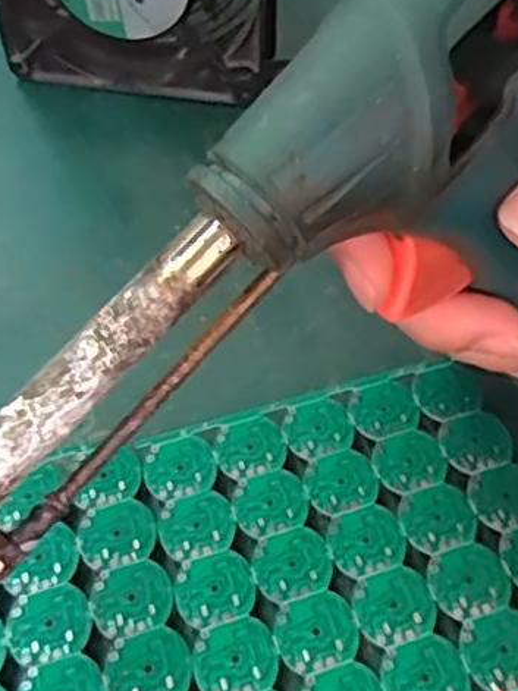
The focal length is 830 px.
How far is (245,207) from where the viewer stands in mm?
154

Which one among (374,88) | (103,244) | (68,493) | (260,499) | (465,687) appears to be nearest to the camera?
(374,88)

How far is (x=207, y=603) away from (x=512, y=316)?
0.357 feet

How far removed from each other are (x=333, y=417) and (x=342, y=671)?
0.072m

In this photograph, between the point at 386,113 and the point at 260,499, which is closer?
the point at 386,113

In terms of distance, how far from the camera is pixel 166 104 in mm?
365

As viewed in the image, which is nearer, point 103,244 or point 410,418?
point 410,418

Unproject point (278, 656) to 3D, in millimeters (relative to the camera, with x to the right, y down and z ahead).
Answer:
(4, 77, 221)

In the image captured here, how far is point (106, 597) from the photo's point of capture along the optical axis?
0.749ft

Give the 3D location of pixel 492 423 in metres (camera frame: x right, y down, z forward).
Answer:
(0.071, 0.023, 0.262)

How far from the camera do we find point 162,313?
0.160 metres

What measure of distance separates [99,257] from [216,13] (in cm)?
14.0

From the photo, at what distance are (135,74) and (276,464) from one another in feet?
0.701

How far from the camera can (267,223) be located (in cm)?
15.5

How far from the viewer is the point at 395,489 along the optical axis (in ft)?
0.816

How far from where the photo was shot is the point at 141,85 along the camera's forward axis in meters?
0.368

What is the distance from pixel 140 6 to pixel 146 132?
0.055 metres

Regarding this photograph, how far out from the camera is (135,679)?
0.712 feet

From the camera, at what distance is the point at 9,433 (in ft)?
0.518

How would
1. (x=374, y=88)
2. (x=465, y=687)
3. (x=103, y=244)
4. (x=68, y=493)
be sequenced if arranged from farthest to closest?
(x=103, y=244) > (x=465, y=687) > (x=68, y=493) > (x=374, y=88)

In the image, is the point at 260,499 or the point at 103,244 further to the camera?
the point at 103,244

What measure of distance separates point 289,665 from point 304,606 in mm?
15

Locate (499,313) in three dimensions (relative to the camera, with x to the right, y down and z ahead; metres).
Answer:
(0.061, -0.009, 0.213)
